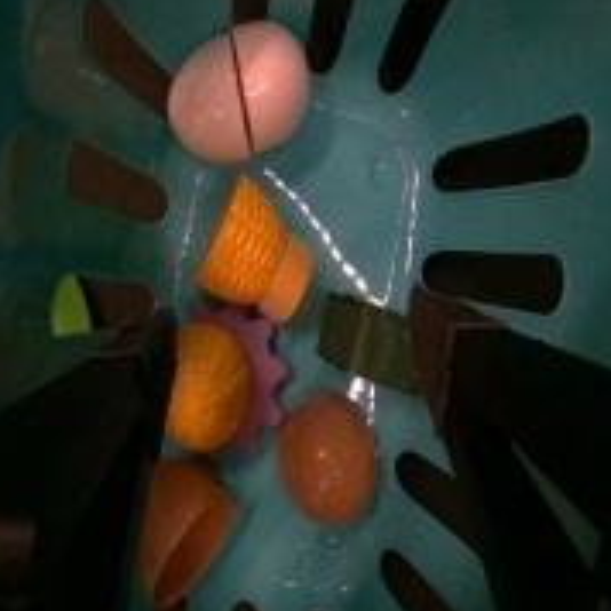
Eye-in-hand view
Q: In the actual world, the surface at (348, 180) is how far from the surface at (283, 163)? No need to be exact.
A: It's about 1 inch.
Q: What's the z-distance of the surface at (375, 255) from the camera? No need to be exact.
A: Roughly 9 inches from the viewpoint.
Q: Work out how far the surface at (320, 159) is from the camera's viewpoint. No need to be exact.
A: I'd say 9 inches.
Q: How far does the camera sit from the surface at (283, 163)? No need to be exact.
A: Roughly 8 inches.
